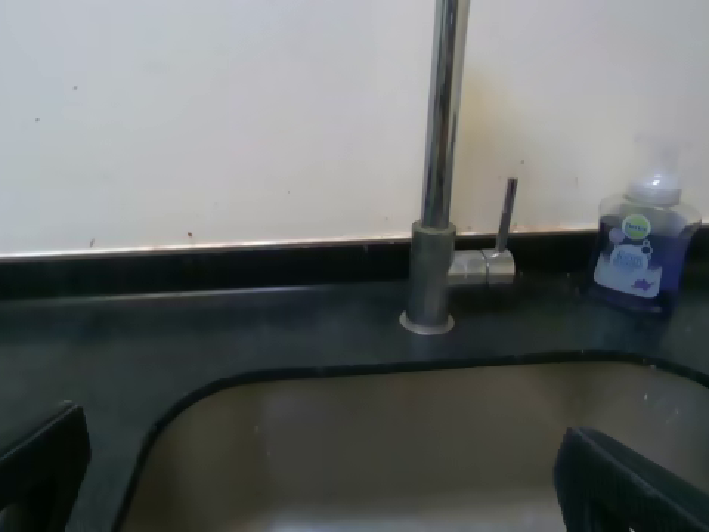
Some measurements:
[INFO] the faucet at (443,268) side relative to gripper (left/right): right
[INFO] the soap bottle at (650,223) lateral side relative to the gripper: right
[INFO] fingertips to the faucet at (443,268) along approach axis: 0.285 meters
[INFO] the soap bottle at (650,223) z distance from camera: 0.423 meters
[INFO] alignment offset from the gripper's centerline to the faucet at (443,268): 0.096 meters right, 0.111 meters down
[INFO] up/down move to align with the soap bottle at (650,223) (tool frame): 0.088 meters down
